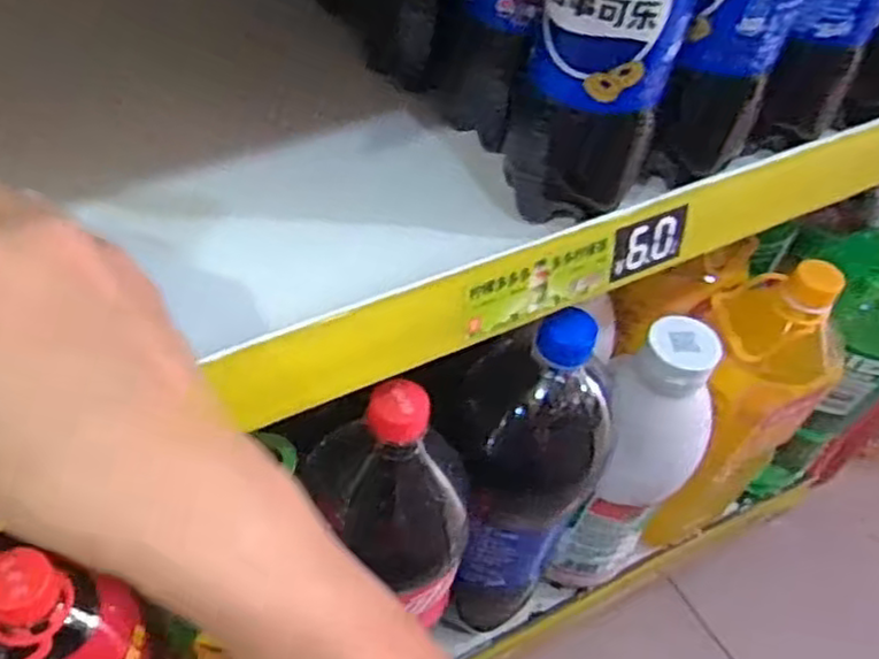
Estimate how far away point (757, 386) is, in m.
0.575
